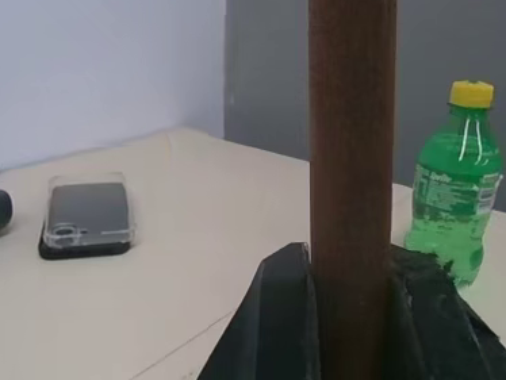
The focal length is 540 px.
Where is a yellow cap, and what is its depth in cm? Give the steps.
Location: (467, 93)
Edge pixels: (450, 92), (492, 97)
Apparent size = √((492 − 450)² + (97 − 92)²) = 42 px
Physical size ≈ 2.9 cm
Distance from the camera = focal length × physical size / apparent size = 540 × 2.9 / 42 = 37.3 cm
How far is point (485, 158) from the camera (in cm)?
37.9
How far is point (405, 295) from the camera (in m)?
0.07
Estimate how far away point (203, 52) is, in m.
0.90
